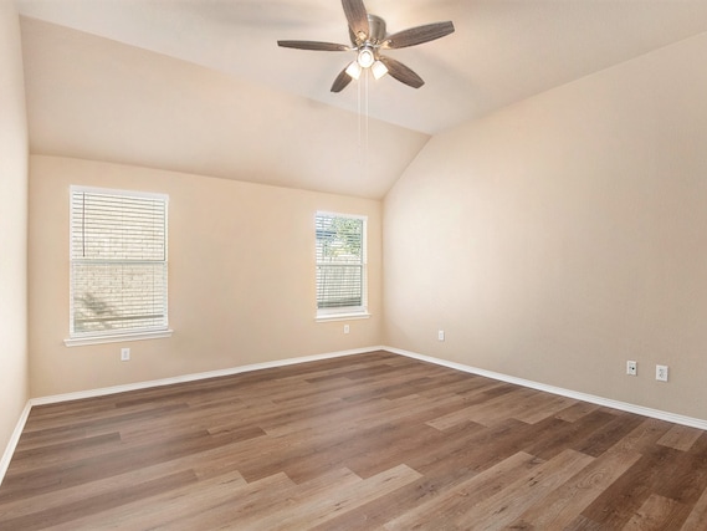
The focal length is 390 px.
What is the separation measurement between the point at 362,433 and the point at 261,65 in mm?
3155

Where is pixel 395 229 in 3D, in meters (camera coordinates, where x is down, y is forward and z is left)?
(-0.54, 5.82, -0.63)

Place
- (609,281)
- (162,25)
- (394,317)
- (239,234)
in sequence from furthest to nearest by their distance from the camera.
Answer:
(394,317), (239,234), (609,281), (162,25)

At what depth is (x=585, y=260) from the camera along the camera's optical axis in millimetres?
3642

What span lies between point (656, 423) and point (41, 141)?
5.81 metres

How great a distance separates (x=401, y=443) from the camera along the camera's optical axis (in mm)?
2810

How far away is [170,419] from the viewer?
3296 millimetres

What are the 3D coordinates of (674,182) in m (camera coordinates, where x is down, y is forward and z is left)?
(-0.67, 3.09, -2.57)

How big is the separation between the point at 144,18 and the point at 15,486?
309 cm

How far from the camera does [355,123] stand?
4.57 meters

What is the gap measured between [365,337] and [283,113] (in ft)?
11.0

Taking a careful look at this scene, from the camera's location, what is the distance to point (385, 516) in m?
1.97

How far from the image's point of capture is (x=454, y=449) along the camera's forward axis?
270cm

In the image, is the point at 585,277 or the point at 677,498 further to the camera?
the point at 585,277

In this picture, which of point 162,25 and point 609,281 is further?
point 609,281

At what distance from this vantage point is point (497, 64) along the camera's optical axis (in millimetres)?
3437

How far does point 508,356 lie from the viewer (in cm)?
429

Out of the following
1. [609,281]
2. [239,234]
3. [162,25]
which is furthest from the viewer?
[239,234]

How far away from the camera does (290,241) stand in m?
5.21

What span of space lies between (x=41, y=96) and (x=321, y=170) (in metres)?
2.81

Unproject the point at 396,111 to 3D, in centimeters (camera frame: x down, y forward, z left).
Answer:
(-171, 435, -49)

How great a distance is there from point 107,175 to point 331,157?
2.43 metres
